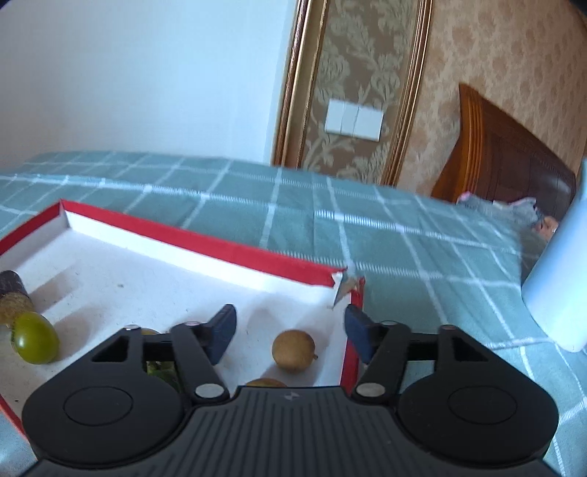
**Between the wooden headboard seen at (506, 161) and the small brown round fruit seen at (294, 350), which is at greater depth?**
wooden headboard

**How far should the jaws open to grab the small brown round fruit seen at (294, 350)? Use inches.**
1.0

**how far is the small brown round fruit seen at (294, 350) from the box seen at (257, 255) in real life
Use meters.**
0.080

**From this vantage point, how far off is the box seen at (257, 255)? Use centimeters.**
20.4

